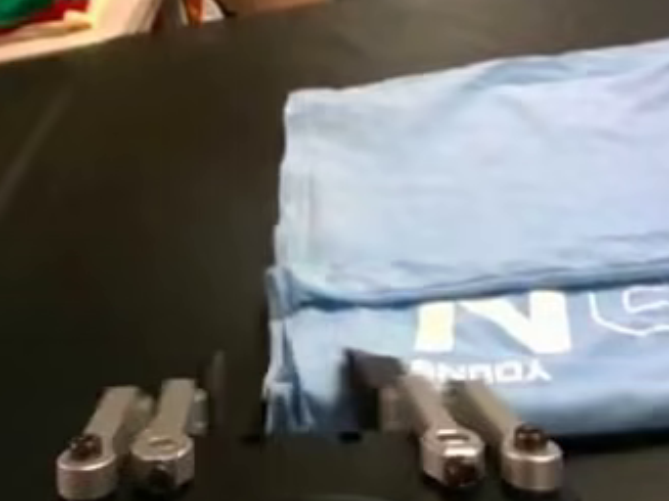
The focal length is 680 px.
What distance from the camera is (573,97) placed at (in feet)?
1.38

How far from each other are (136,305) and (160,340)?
0.106 ft

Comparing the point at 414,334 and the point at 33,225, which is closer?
the point at 414,334

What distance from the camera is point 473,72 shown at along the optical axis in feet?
1.47

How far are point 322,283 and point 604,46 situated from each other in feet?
1.04

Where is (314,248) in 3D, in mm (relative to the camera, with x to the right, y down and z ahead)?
(-11, -1, 334)

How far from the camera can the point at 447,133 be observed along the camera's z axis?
0.41 metres

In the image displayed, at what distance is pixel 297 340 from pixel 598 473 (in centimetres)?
11.8

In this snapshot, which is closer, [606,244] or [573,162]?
[606,244]

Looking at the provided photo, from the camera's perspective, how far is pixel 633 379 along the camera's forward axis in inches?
9.98

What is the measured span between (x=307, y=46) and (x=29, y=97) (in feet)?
0.83

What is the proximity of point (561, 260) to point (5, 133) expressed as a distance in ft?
1.43

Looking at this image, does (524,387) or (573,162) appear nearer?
(524,387)

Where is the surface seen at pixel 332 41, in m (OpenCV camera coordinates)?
(-0.003, -0.178, 0.569)

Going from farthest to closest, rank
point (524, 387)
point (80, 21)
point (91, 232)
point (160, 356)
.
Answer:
point (80, 21), point (91, 232), point (160, 356), point (524, 387)

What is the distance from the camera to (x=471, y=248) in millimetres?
324

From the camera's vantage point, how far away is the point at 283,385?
0.28 m

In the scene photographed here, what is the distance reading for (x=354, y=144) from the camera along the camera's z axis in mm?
407

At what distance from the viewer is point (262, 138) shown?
17.92 inches

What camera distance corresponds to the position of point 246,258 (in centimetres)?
35.5

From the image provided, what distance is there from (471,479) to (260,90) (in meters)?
0.41

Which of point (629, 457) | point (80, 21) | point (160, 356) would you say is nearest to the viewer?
point (629, 457)

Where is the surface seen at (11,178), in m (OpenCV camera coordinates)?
(-0.233, -0.051, 0.459)
